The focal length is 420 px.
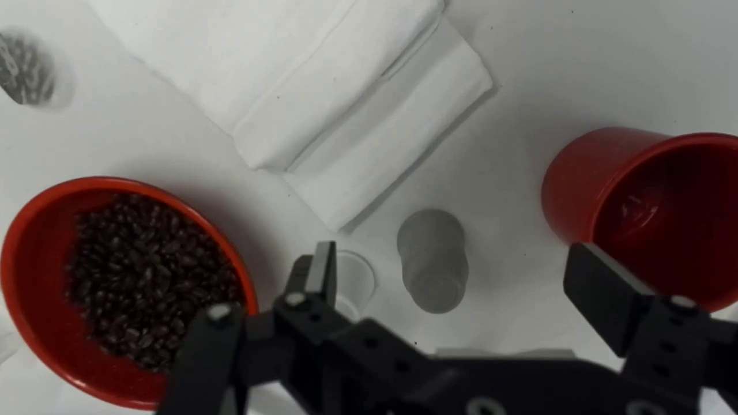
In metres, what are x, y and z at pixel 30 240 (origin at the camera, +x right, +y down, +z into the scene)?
(-0.210, 0.020, 0.263)

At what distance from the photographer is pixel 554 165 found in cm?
26.2

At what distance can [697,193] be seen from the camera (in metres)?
0.236

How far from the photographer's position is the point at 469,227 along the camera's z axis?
28.6 cm

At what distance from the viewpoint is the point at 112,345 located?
0.306m

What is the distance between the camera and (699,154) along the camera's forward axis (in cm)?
21.4

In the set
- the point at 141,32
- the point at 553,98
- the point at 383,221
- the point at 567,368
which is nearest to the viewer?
the point at 567,368

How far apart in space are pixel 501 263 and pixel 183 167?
0.228 m

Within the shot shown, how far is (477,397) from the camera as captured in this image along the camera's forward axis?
0.250 ft

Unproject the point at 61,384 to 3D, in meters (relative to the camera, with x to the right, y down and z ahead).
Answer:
(-0.259, 0.149, 0.358)

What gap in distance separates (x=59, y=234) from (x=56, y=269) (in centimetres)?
2.8

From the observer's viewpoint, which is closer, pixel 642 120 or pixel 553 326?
pixel 642 120

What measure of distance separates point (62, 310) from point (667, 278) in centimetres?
38.8

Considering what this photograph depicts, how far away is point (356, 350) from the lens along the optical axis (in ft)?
0.297

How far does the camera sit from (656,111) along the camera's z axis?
25.6cm

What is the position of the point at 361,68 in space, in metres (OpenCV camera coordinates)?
(-0.004, -0.076, 0.228)

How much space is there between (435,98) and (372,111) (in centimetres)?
3.9

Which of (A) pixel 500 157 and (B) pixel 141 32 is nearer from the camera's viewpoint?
(B) pixel 141 32

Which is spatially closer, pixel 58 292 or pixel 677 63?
pixel 677 63

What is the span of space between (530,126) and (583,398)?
207 mm

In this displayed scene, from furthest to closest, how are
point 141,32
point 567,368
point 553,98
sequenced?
1. point 553,98
2. point 141,32
3. point 567,368

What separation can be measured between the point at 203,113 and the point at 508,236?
0.218 m

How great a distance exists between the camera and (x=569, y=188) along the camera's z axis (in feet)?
0.748
